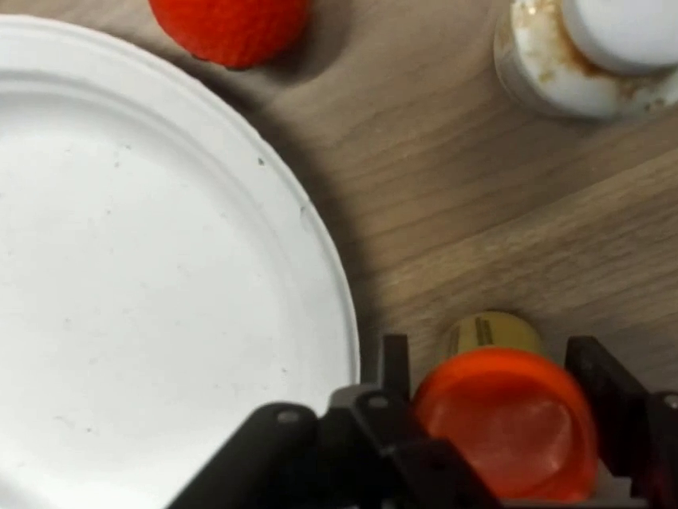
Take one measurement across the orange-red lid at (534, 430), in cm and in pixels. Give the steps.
Physical size ≈ 4.6 cm
Opposite edges: (452, 355), (594, 485)
Size in the image = sqrt((594 - 452)^2 + (485 - 355)^2) = 193 px
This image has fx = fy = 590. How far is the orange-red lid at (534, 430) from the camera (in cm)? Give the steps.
Distance from the camera = focal length * physical size / size in the image = 590 * 4.6 / 193 = 14.1 cm
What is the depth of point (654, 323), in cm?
19.7
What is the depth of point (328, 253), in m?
0.19
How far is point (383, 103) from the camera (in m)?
0.19
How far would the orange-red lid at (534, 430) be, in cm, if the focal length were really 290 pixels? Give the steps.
Distance from the camera = focal length * physical size / size in the image = 290 * 4.6 / 193 = 6.9 cm
